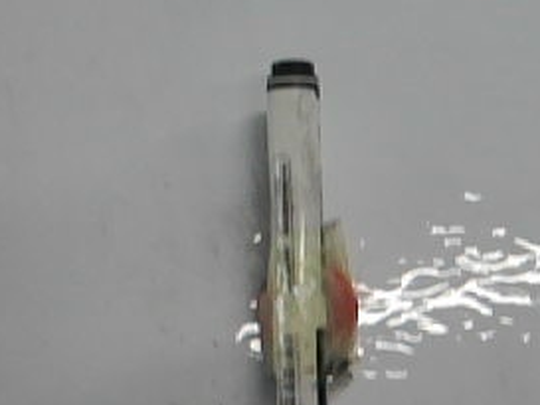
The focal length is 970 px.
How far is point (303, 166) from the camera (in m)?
0.272
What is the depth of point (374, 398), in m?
0.298
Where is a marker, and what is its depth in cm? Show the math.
Pixel: (297, 273)
Edge pixels: (268, 295), (325, 295)
Apparent span = 325 - 268 = 57 px
Actual span ≈ 1.6 cm
Depth = focal length · actual span / apparent span = 970 · 1.6 / 57 = 27.2 cm
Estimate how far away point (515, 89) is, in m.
0.308
